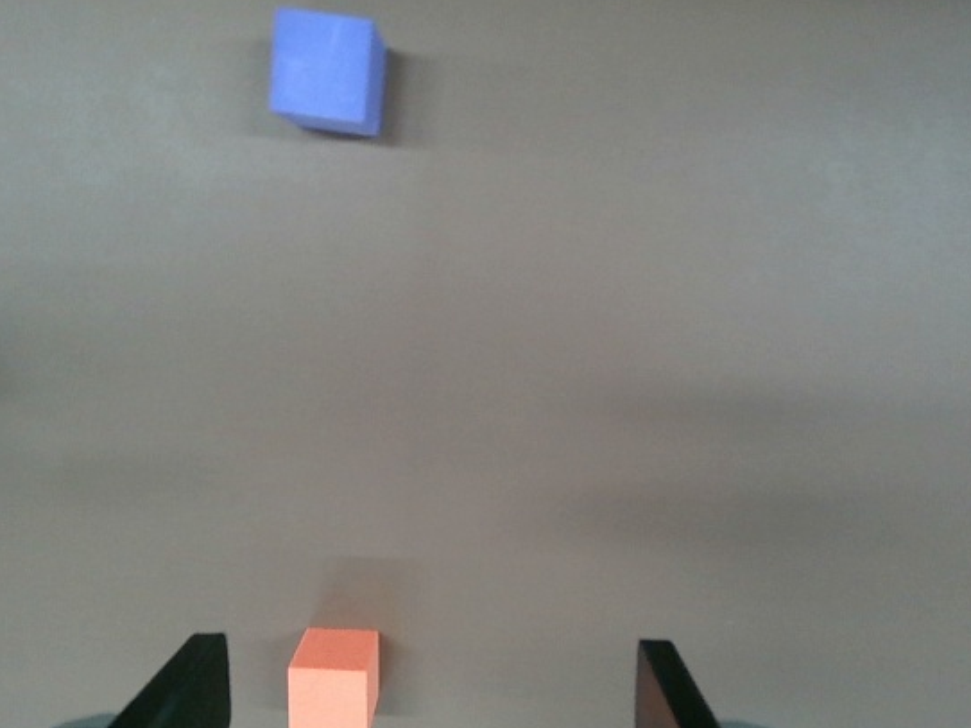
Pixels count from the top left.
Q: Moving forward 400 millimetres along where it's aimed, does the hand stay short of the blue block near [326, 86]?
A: No.
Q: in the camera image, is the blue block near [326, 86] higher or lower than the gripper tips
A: Higher.
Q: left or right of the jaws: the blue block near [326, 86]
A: Left.
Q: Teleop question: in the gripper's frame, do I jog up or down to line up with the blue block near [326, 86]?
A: Up.
